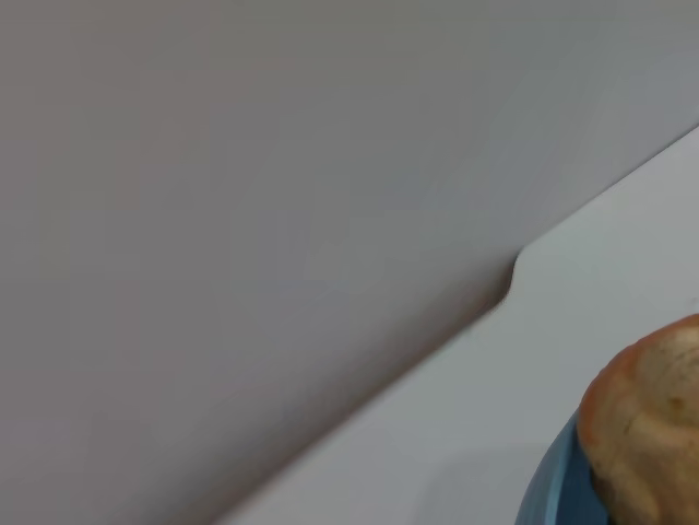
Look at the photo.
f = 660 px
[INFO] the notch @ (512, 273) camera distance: 44.1 cm.
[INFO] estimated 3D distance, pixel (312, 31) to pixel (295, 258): 9.7 cm.
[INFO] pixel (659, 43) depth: 43.0 cm.
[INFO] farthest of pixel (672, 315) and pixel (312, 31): Pixel (672, 315).
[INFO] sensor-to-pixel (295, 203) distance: 27.7 cm.
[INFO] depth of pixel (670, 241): 45.2 cm.
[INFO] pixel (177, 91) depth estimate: 21.7 cm.
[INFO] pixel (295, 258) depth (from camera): 29.3 cm.
